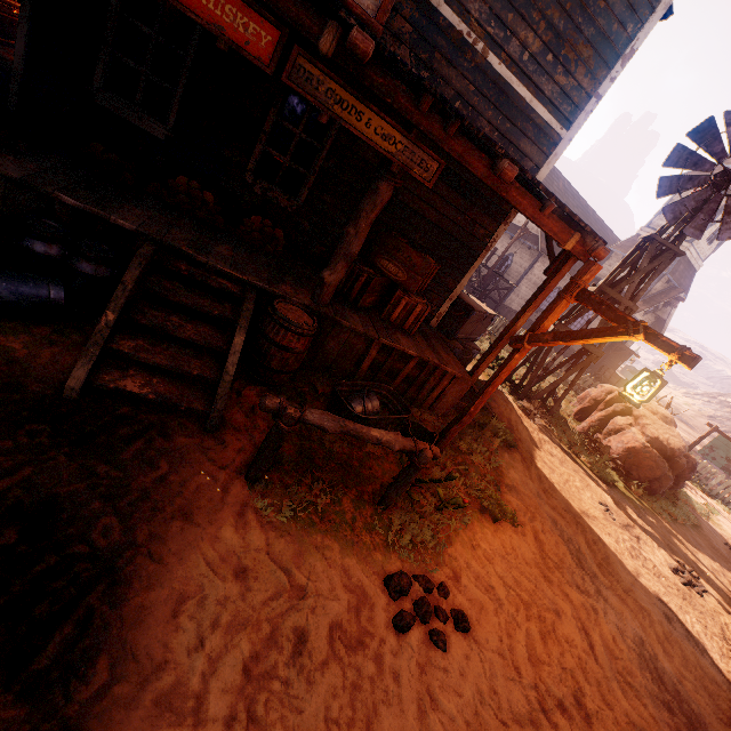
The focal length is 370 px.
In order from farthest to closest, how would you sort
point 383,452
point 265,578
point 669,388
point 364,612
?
point 669,388 > point 383,452 > point 364,612 > point 265,578

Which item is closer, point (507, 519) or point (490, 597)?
point (490, 597)

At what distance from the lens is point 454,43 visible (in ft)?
17.3

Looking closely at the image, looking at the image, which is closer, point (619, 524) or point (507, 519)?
point (507, 519)

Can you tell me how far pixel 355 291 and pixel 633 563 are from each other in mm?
6716

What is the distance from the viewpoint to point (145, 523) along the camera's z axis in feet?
8.72

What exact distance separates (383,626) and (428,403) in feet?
13.0

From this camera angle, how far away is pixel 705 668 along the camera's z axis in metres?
5.02

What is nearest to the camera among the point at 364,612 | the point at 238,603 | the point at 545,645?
the point at 238,603

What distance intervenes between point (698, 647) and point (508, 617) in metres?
4.03

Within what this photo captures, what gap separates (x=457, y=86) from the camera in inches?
219

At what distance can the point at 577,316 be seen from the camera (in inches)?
391

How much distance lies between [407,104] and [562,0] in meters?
3.78

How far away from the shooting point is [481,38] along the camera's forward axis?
531 cm

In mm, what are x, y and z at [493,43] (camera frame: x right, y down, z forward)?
(1894, -4739, 5387)

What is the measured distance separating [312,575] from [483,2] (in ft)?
24.3

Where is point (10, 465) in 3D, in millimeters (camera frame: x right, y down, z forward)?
(-2416, 681, 2490)

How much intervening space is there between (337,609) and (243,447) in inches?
67.6

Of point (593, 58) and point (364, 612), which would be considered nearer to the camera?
point (364, 612)

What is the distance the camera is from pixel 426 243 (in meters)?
6.86

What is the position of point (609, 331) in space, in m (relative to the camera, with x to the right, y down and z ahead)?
(2.67, -0.37, 4.01)

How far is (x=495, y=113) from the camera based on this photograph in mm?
5891

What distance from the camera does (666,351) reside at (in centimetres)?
367
